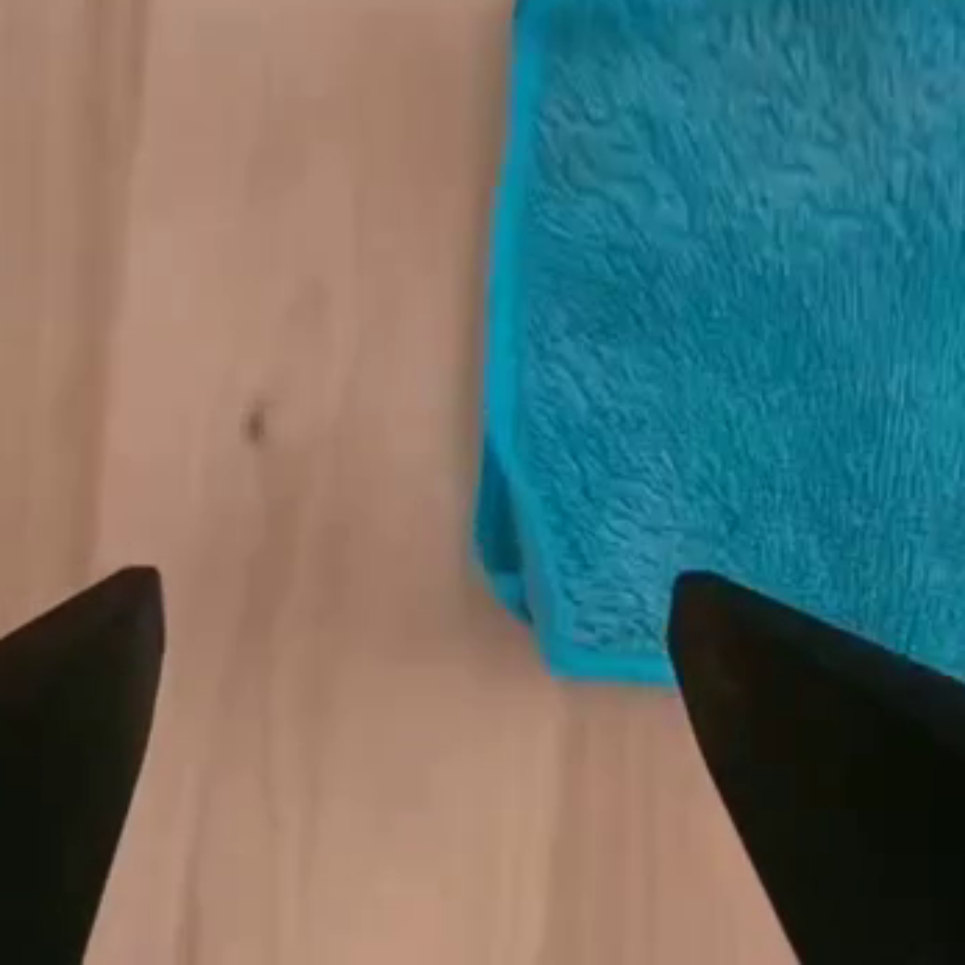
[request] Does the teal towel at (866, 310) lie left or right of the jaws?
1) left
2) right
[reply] 2) right
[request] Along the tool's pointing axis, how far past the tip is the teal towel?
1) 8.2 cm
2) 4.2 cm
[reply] 1) 8.2 cm
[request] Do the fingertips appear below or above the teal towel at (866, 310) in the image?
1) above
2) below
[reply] 2) below
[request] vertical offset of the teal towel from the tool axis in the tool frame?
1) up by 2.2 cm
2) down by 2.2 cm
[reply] 1) up by 2.2 cm
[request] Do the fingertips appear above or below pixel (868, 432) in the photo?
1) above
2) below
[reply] 2) below
